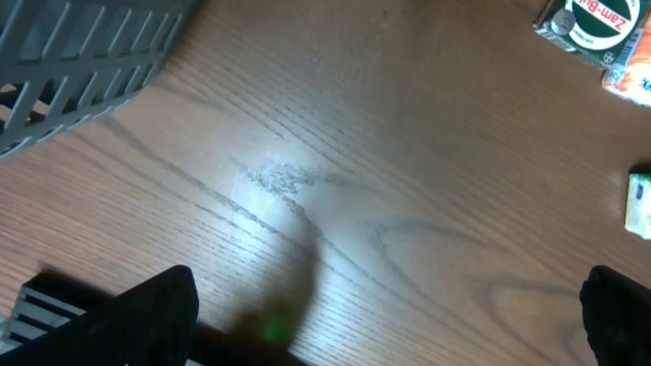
Question: Checking alignment with the dark green Zam-Buk box at (592, 17): does the arm go left or right?
a. left
b. right
Answer: b. right

Question: What's the lateral misalignment of the snack bag at (649, 79) relative to the jaws?
a. 196 mm right
b. 196 mm left
Answer: a. 196 mm right

Question: How far is the dark green Zam-Buk box at (592, 17) in front of your fingers, counting only the gripper's forward direction?
a. 230 mm
b. 94 mm
c. 361 mm
d. 147 mm
Answer: a. 230 mm

Question: After going 340 mm forward, am I still short of the snack bag at (649, 79)?
a. No
b. Yes
Answer: a. No

Question: In the gripper's own coordinates, how far up or down is the dark green Zam-Buk box at (592, 17) from its approach axis?
a. 32 mm down
b. 32 mm up
Answer: b. 32 mm up

